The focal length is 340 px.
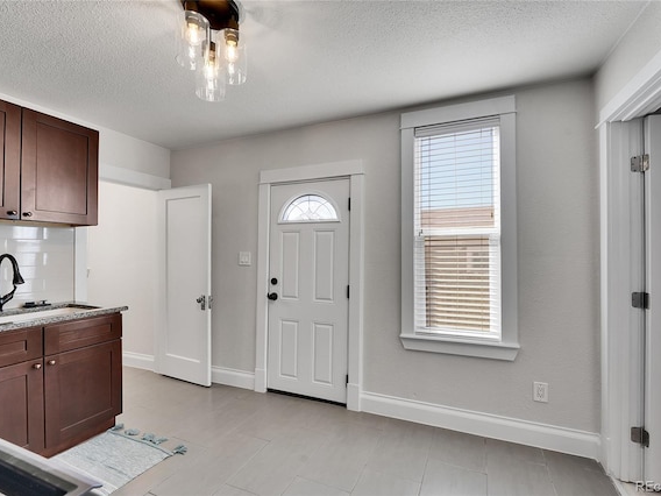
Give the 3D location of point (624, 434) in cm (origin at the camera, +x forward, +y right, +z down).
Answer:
(194, 171, 108)

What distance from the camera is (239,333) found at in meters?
3.49

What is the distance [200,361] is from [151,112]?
235 centimetres

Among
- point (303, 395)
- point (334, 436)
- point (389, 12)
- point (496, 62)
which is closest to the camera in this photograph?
point (389, 12)

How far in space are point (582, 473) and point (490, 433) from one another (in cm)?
55

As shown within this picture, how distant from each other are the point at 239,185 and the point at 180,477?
2499 millimetres

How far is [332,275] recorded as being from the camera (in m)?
3.06

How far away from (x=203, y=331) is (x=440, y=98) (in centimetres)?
302

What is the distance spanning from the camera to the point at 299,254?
3.19 m

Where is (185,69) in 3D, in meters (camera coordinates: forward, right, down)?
(2.24, -0.94, -1.16)

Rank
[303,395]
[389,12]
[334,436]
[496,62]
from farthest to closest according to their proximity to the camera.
1. [303,395]
2. [334,436]
3. [496,62]
4. [389,12]

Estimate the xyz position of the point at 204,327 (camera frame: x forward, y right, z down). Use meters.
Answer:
(3.44, -1.26, 0.80)

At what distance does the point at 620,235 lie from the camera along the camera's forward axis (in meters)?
1.94

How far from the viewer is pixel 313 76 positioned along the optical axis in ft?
7.55

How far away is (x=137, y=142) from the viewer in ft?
11.7

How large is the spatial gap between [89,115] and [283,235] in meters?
1.94

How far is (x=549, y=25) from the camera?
68.8 inches

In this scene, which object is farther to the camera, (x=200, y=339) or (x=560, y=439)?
(x=200, y=339)

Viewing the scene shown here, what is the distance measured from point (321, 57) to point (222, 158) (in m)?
1.91

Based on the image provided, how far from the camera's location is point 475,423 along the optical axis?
8.17ft

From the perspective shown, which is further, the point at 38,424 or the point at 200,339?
the point at 200,339

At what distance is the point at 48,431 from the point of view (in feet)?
7.33

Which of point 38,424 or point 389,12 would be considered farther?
point 38,424
